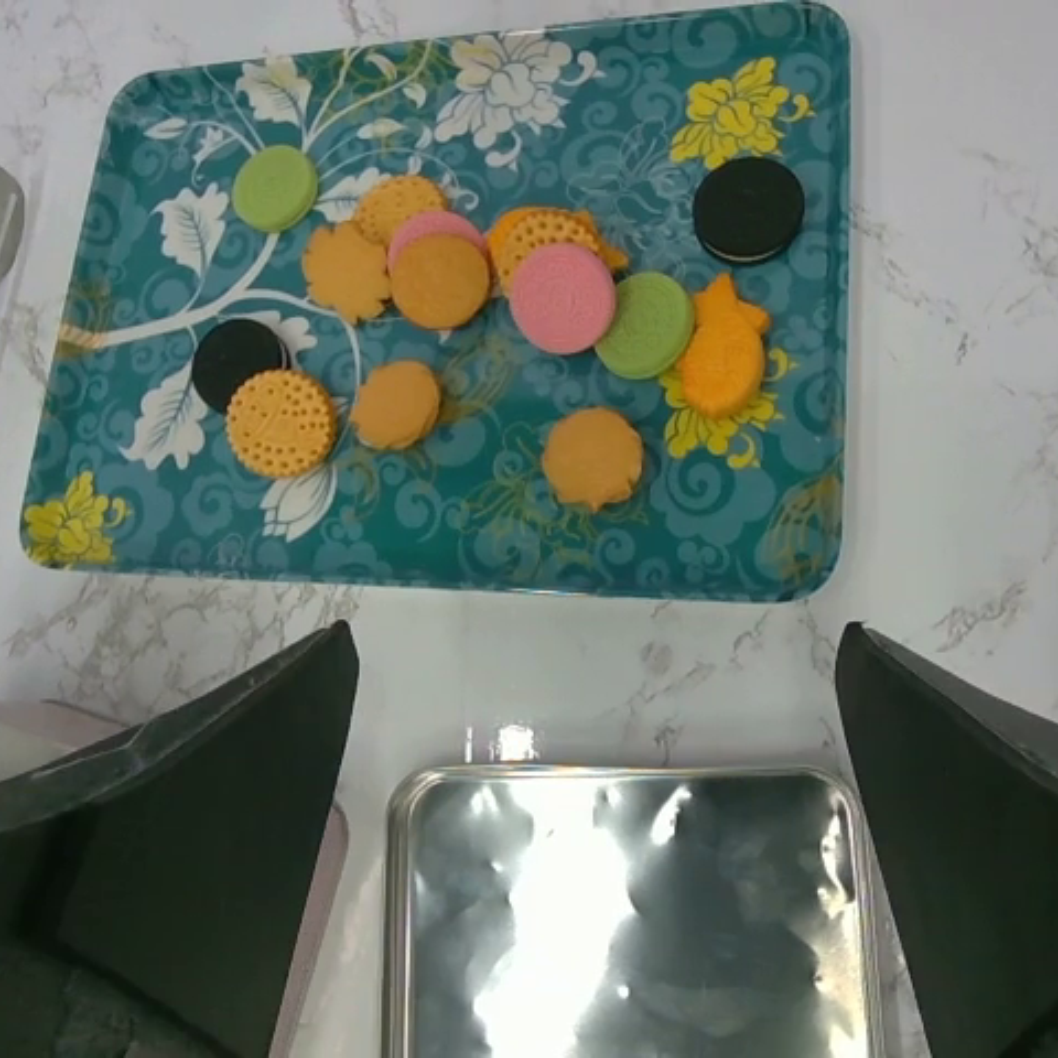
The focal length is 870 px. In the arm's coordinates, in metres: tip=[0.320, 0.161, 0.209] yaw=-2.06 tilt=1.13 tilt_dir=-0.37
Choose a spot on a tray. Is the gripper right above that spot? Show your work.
Tray: pixel (574, 115)
Spot straight below the gripper: (714, 704)
Error right in the image ≈ -0.054 m
Error up in the image ≈ 0.269 m
Image right, in the arm's axes = (cos(yaw), sin(yaw)) = (cos(-2.06), sin(-2.06)) = (-0.470, -0.883)
Image up, in the arm's axes = (-sin(yaw), cos(yaw)) = (0.883, -0.470)
Move = error right * image right + error up * image up = -0.054 * (-0.470, -0.883) + 0.269 * (0.883, -0.470) = (0.263, -0.079) m
Goal = tip + move = (0.320, 0.161) + (0.263, -0.079) = (0.583, 0.082) m
Length of the move = sqrt(0.263^2 + (-0.079)^2) = 0.275 m
Lined up (within 0.02 m)? 0.275 >= 0.02, so no
